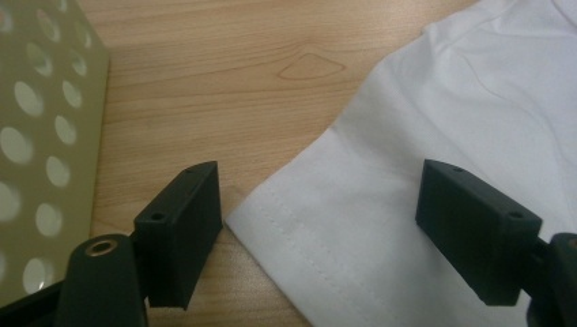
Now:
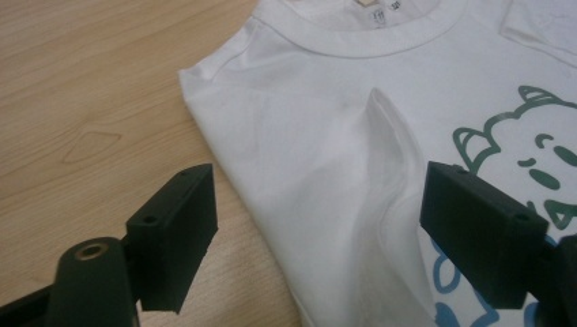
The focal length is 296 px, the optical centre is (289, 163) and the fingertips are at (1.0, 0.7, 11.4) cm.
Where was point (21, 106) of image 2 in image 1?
[241, 11]
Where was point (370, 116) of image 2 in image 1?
out of view
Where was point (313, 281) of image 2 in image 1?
out of view
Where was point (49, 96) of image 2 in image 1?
[271, 8]
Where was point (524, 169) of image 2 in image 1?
out of view
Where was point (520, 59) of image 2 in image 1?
out of view
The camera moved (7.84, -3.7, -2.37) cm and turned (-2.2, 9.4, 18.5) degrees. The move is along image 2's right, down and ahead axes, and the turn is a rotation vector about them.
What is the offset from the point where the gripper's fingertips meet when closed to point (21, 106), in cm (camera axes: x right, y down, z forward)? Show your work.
In image 1: (241, 11)
Lens distortion: small
Corrected for the turn = (241, 11) rotated by (2.2, -9.4, -18.5) degrees = (136, 21)
Parallax in x = 136 - 21 = 115 px
Pixels from centre = 136 - 289 = -153 px
Depth = (focal length * move right - pixels from centre * move ahead) / parallax = (296 * 7.84 - (-153) * (-2.37)) / 115 = (2320.64 - 362.61) / 115 = 1958.03 / 115 = 17.0 cm
Right of the camera = (x - centre x) * depth / focal length = (21 - 289) * 17.0 / 296 = -15.4 cm
Down from the camera = (y - centre y) * depth / focal length = (106 - 163) * 17.0 / 296 = -3.3 cm
From the fingertips = (right, down, depth) - fingertips = (-15.4, -3.3, 17.0) - (1.0, 0.7, 11.4) = (-16.4, -4.0, 5.6) cm
Would closing now pinch that exact spot? no
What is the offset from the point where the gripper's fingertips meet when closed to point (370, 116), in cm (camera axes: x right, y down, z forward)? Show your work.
In image 1: out of view, so can't triangulate
Depth ~ 16.4 cm
Right of the camera = (x - centre x) * depth / focal length = (370 - 289) * 16.4 / 296 = 4.5 cm
Down from the camera = (y - centre y) * depth / focal length = (116 - 163) * 16.4 / 296 = -2.6 cm
From the fingertips = (right, down, depth) - fingertips = (4.5, -2.6, 16.4) - (1.0, 0.7, 11.4) = (3.5, -3.3, 5.0) cm
Would closing now pinch that exact spot? no
